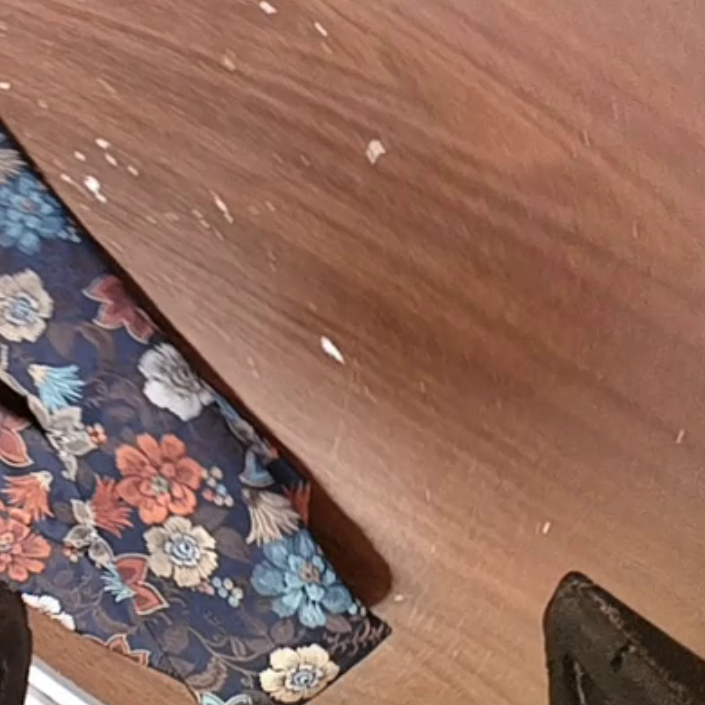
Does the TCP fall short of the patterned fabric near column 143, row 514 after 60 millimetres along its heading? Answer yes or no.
Yes
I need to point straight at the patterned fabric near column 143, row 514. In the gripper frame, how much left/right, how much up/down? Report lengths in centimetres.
It's 5 centimetres left and 6 centimetres down in the gripper's frame.
